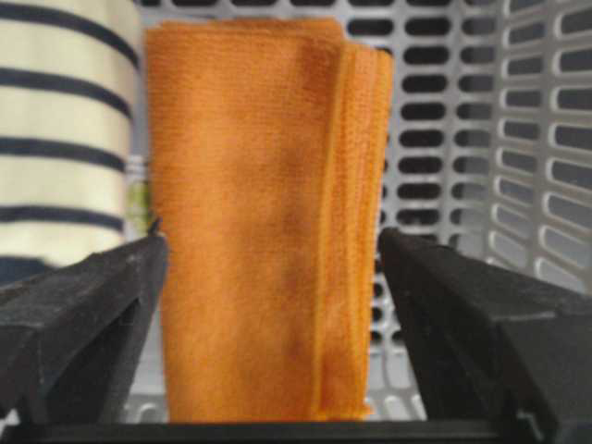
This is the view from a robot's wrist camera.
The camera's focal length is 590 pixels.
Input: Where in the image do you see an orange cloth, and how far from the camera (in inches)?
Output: column 259, row 186, 8 inches
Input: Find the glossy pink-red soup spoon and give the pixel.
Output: not in view
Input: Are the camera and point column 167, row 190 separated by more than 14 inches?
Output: no
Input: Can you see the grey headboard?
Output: no
